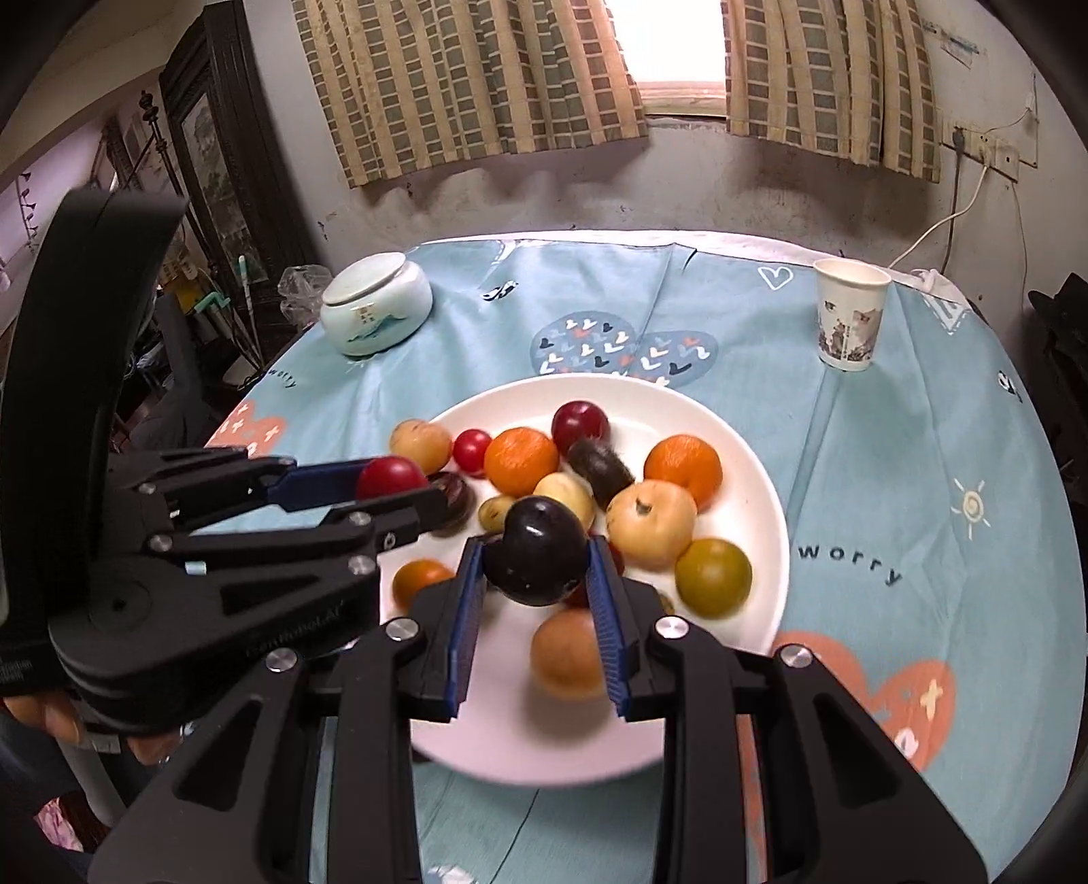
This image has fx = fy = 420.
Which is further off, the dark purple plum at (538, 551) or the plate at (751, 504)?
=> My answer is the plate.
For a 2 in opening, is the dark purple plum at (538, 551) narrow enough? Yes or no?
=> yes
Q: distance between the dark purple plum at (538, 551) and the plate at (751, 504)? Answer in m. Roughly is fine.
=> approx 0.16 m
